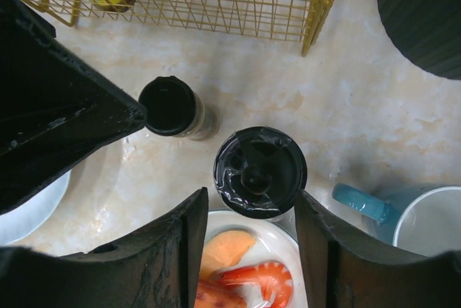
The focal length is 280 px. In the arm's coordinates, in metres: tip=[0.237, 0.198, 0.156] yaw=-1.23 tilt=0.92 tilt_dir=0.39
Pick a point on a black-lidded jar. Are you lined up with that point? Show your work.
Black-lidded jar: pixel (260, 165)
Spot straight below the gripper: (253, 190)
Gap right in the picture ~ 0.004 m
Gap up in the picture ~ 0.015 m
Picture right, in the arm's axes = (cos(yaw), sin(yaw)) = (cos(-1.23), sin(-1.23)) = (0.334, -0.942)
Picture up, in the arm's axes = (-sin(yaw), cos(yaw)) = (0.942, 0.334)
Move = gap right * picture right + gap up * picture up = 0.004 * (0.334, -0.942) + 0.015 * (0.942, 0.334) = (0.015, 0.001) m
New position = tip + move = (0.237, 0.198) + (0.015, 0.001) = (0.252, 0.199) m
Distance to move = sqrt(0.015**2 + 0.001**2) = 0.015 m
Lined up (within 0.02 m)? 0.015 < 0.02, so yes
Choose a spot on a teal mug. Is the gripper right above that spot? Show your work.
Teal mug: pixel (432, 218)
Spot straight below the gripper: (253, 190)
Gap right in the picture ~ 0.159 m
Gap up in the picture ~ -0.030 m
Picture right, in the arm's axes = (cos(yaw), sin(yaw)) = (cos(-1.23), sin(-1.23)) = (0.334, -0.942)
Picture up, in the arm's axes = (-sin(yaw), cos(yaw)) = (0.942, 0.334)
Move = gap right * picture right + gap up * picture up = 0.159 * (0.334, -0.942) + (-0.030) * (0.942, 0.334) = (0.025, -0.160) m
New position = tip + move = (0.237, 0.198) + (0.025, -0.160) = (0.262, 0.038) m
Distance to move = sqrt(0.025**2 + (-0.160)**2) = 0.162 m
Lined up (within 0.02 m)? 0.162 >= 0.02, so no
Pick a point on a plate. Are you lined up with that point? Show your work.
Plate: pixel (13, 224)
Spot straight below the gripper: (253, 190)
Gap right in the picture ~ -0.240 m
Gap up in the picture ~ -0.043 m
Picture right, in the arm's axes = (cos(yaw), sin(yaw)) = (cos(-1.23), sin(-1.23)) = (0.334, -0.942)
Picture up, in the arm's axes = (-sin(yaw), cos(yaw)) = (0.942, 0.334)
Move = gap right * picture right + gap up * picture up = -0.240 * (0.334, -0.942) + (-0.043) * (0.942, 0.334) = (-0.121, 0.212) m
New position = tip + move = (0.237, 0.198) + (-0.121, 0.212) = (0.116, 0.410) m
Distance to move = sqrt((-0.121)**2 + 0.212**2) = 0.244 m
Lined up (within 0.02 m)? 0.244 >= 0.02, so no
